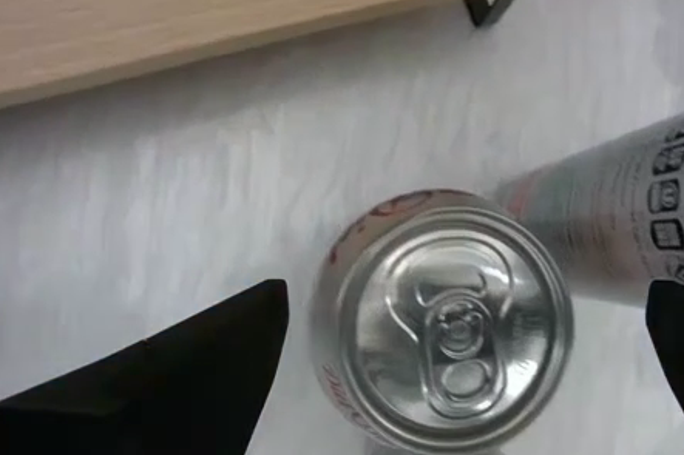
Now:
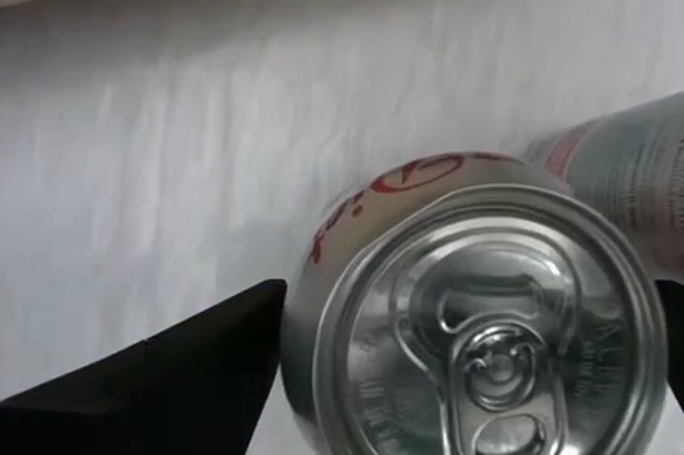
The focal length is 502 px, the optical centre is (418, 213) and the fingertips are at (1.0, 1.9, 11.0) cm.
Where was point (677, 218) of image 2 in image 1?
[596, 233]
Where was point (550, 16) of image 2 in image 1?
[510, 82]
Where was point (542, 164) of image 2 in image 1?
[508, 198]
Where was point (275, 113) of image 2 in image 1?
[285, 165]
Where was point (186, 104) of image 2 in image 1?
[212, 160]
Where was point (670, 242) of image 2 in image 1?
[594, 251]
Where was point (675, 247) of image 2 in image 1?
[597, 254]
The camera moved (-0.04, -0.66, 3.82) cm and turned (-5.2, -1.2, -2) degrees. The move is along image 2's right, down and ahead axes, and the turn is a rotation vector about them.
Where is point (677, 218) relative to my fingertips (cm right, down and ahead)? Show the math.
Match in image 1: (596, 233)
Lens distortion: small
Without the rotation = (596, 233) rotated by (5.2, 1.2, 2) degrees = (608, 194)
Disparity in x = 608 − 677 = -69 px
Pixels from centre = 608 − 418 = 190 px
Depth = (focal length × move right − pixels from centre × move ahead) ÷ disparity = (502 × (-0.04) − 190 × 3.82) ÷ (-69) = (-20.08 − 725.8) ÷ (-69) = -745.88 ÷ (-69) = 10.8 cm
Right of the camera = (x − centre x) × depth ÷ focal length = (677 − 418) × 10.8 ÷ 502 = 5.6 cm
Down from the camera = (y − centre y) × depth ÷ focal length = (218 − 213) × 10.8 ÷ 502 = 0.1 cm
From the fingertips = (right, down, depth) − fingertips = (5.6, 0.1, 10.8) − (1.0, 1.9, 11.0) = (4.6, -1.8, -0.2) cm
Between the fingers? maybe
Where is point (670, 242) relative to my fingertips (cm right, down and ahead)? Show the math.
Match in image 1: (594, 251)
Lens distortion: small
Without the rotation = (594, 251) rotated by (5.2, 1.2, 2) degrees = (605, 212)
Disparity in x = 605 − 670 = -65 px
Pixels from centre = 605 − 418 = 187 px
Depth = (focal length × move right − pixels from centre × move ahead) ÷ disparity = (502 × (-0.04) − 187 × 3.82) ÷ (-65) = (-20.08 − 714.34) ÷ (-65) = -734.42 ÷ (-65) = 11.3 cm
Right of the camera = (x − centre x) × depth ÷ focal length = (670 − 418) × 11.3 ÷ 502 = 5.7 cm
Down from the camera = (y − centre y) × depth ÷ focal length = (242 − 213) × 11.3 ÷ 502 = 0.7 cm
From the fingertips = (right, down, depth) − fingertips = (5.7, 0.7, 11.3) − (1.0, 1.9, 11.0) = (4.7, -1.2, 0.3) cm
Between the fingers? maybe
